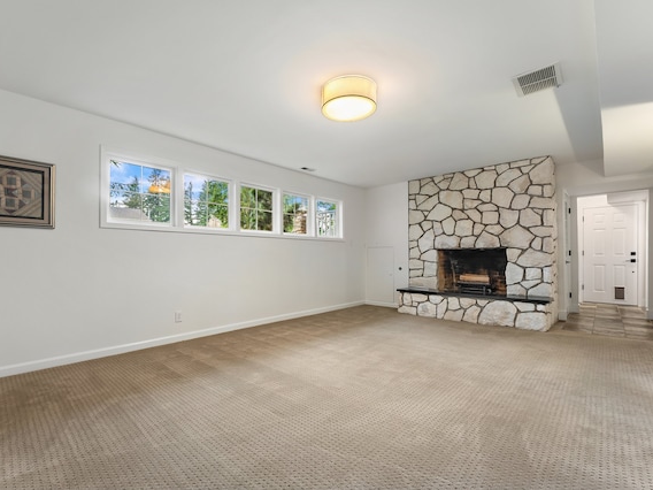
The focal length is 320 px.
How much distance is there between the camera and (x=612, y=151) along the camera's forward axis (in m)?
4.13

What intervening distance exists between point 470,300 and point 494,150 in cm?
248

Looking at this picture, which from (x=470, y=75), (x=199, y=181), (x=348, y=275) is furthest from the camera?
(x=348, y=275)

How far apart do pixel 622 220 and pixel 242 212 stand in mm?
8301

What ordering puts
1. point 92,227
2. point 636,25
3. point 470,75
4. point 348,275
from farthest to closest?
1. point 348,275
2. point 92,227
3. point 470,75
4. point 636,25

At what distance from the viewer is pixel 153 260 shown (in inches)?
158

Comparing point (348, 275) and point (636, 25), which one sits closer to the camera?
point (636, 25)

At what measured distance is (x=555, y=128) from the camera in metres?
4.17

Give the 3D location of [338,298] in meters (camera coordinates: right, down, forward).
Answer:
(0.24, 1.17, 7.00)

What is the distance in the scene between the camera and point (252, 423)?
7.04 feet

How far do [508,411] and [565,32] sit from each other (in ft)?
9.04

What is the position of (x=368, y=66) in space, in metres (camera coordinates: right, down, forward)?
(0.35, -1.52, 2.74)

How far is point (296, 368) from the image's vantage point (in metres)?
3.24

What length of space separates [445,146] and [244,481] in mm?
4700

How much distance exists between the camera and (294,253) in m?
5.99

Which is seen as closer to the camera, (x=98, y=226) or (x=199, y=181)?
(x=98, y=226)

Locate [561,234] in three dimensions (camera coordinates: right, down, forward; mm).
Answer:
(4129, -193, 5873)

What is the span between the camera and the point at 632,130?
3.47 meters

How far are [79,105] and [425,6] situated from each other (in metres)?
3.50

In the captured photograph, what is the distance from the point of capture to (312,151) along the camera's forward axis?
194 inches

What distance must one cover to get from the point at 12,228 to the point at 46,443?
2260 mm

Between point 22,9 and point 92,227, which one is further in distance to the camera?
point 92,227

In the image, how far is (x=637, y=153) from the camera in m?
4.25
